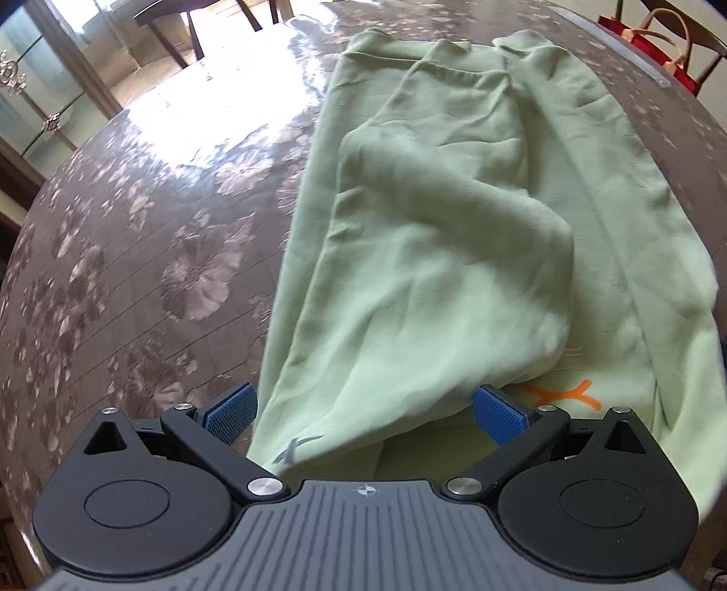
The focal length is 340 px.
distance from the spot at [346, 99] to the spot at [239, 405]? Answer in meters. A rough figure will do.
Around 0.30m
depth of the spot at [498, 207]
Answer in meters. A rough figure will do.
Around 0.20m
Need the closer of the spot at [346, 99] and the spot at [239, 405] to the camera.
The spot at [239, 405]
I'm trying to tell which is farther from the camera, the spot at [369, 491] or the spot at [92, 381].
The spot at [92, 381]
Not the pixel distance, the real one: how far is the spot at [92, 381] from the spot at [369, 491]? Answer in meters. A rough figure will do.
Around 0.32m
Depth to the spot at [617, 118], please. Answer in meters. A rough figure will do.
Around 0.25m
